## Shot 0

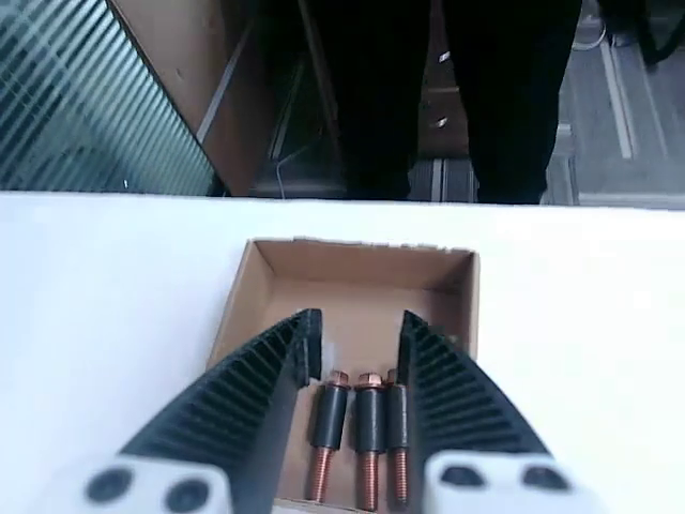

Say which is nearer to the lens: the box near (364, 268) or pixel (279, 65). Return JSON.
{"answer": "box near (364, 268)"}
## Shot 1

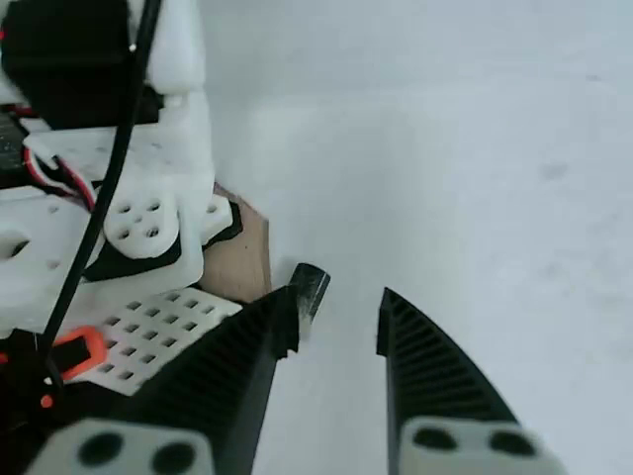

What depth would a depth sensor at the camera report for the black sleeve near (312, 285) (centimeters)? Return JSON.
{"answer_cm": 20.9}
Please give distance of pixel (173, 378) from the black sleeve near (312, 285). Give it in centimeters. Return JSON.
{"answer_cm": 11.9}
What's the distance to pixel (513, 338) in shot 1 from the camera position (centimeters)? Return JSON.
{"answer_cm": 22.2}
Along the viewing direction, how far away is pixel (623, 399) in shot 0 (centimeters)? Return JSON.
{"answer_cm": 28.1}
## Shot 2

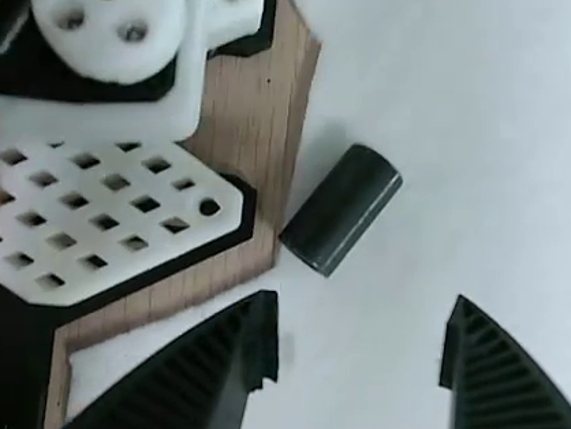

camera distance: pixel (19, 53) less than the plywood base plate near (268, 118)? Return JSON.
{"answer": true}
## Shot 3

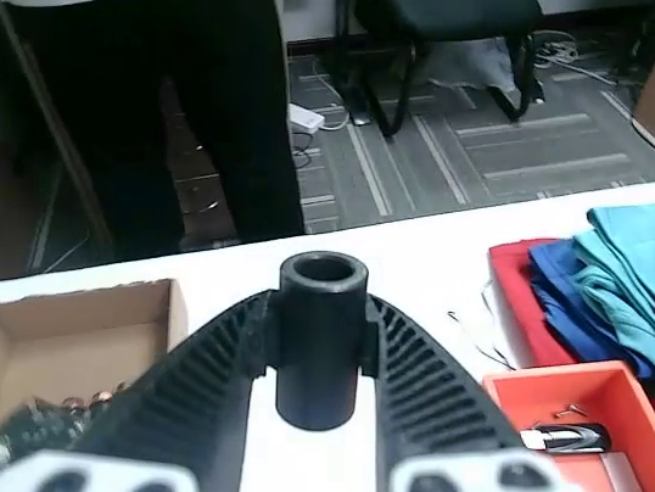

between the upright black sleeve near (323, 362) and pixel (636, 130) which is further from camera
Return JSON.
{"answer": "pixel (636, 130)"}
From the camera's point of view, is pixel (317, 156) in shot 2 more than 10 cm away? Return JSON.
{"answer": true}
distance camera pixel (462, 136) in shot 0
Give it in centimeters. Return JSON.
{"answer_cm": 122.6}
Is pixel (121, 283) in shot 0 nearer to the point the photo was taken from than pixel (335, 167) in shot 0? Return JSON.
{"answer": true}
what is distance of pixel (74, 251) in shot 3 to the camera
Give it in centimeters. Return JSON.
{"answer_cm": 151.1}
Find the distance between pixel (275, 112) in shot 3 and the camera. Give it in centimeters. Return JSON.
{"answer_cm": 89.3}
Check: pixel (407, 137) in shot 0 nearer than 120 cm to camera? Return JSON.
{"answer": true}
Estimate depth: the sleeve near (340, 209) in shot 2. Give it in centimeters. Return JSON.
{"answer_cm": 16.1}
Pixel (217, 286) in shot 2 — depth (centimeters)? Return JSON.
{"answer_cm": 17.3}
